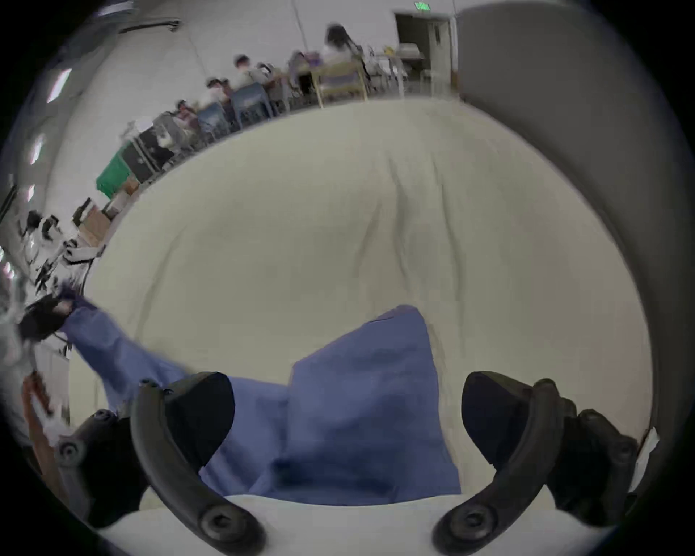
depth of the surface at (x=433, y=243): 22.9 cm
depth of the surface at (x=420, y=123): 44.1 cm
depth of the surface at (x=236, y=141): 67.7 cm
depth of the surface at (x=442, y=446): 11.9 cm
